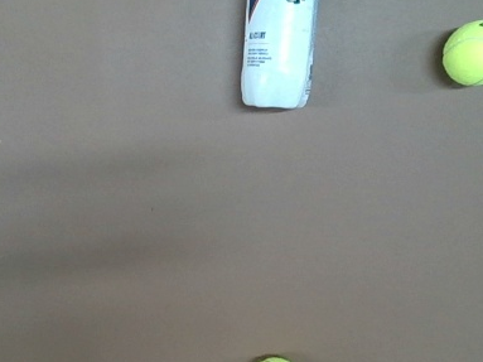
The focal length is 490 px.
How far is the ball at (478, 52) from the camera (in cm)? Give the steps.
Actual size ≈ 6.5 cm
Edge pixels: (478, 20), (478, 85)
Apparent size = 85 - 20 = 65 px
Depth = focal length · actual size / apparent size = 490 · 6.5 / 65 = 49.0 cm
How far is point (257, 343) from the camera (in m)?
0.65
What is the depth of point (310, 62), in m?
0.50
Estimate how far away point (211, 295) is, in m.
0.63
